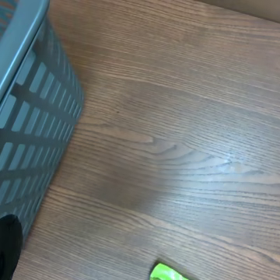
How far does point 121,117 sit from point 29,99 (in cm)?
20.8

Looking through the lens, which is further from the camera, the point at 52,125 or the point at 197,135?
the point at 197,135

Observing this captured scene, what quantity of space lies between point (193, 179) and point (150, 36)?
25.8 cm

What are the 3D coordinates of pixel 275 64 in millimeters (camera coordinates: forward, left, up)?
(423, -234, 129)

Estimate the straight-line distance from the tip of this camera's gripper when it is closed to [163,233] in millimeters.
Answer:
331

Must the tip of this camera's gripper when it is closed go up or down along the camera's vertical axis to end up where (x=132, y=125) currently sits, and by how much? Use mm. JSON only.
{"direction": "up", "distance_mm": 58}

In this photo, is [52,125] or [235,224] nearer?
[52,125]

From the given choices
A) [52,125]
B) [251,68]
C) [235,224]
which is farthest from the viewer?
[251,68]

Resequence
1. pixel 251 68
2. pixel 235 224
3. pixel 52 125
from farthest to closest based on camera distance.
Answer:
pixel 251 68, pixel 235 224, pixel 52 125

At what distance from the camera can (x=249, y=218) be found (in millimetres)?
398

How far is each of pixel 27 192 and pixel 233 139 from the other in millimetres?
316

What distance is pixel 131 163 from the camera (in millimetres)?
419

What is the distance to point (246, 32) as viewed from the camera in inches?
17.04

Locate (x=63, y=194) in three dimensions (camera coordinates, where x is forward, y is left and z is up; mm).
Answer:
(420, 124, -90)

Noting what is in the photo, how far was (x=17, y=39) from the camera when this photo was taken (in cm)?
15.8

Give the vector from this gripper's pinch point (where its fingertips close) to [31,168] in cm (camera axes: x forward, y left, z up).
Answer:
(20.4, 13.0, 0.1)

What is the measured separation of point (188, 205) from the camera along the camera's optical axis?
0.406 m

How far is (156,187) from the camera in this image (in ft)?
1.352

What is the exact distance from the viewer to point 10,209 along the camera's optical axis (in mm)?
284

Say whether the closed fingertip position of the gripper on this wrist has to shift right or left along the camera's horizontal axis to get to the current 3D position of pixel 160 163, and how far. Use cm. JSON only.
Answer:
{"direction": "right", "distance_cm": 3.1}

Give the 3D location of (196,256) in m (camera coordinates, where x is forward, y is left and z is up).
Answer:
(0.397, -0.090, -0.185)

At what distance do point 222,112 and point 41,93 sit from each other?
0.289 metres

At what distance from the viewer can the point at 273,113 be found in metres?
0.414

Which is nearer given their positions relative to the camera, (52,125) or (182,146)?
(52,125)

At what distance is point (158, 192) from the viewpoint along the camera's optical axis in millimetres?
411

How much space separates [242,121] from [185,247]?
0.227 m

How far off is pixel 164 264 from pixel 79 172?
20.3 centimetres
